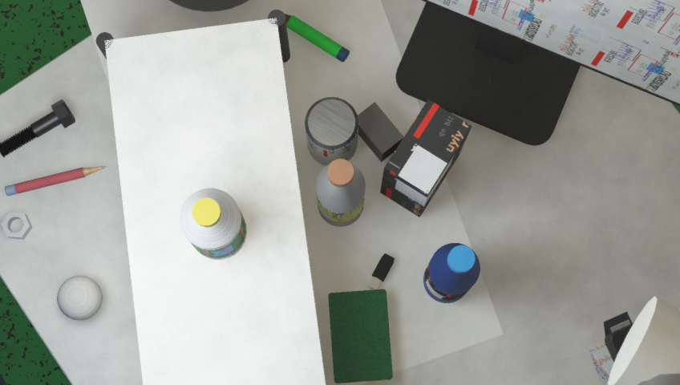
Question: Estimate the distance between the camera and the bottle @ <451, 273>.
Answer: 5 feet

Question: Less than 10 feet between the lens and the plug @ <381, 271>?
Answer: yes

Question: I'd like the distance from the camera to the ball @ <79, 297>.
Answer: 6 feet

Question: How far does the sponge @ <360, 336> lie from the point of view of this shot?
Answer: 6 feet

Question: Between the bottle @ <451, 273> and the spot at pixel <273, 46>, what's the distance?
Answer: 1 foot

